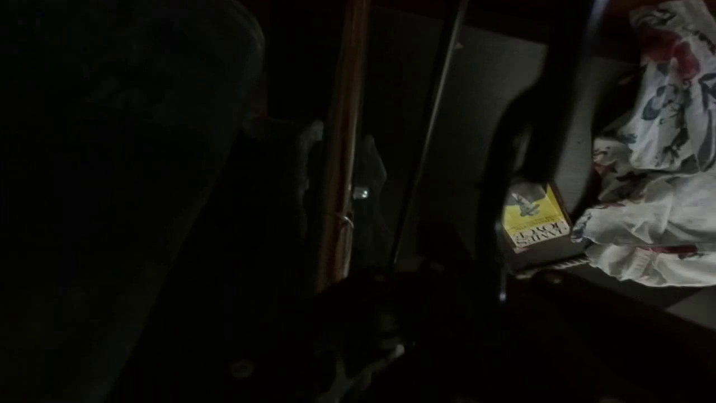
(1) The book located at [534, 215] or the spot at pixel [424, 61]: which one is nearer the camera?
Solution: spot at pixel [424, 61]
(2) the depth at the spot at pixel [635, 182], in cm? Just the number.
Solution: 54.1
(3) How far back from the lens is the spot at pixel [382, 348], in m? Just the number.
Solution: 0.123
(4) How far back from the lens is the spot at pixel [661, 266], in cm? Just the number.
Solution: 65.5
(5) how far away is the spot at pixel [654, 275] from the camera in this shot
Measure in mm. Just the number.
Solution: 678
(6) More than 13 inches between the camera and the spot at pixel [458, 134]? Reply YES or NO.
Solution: YES.
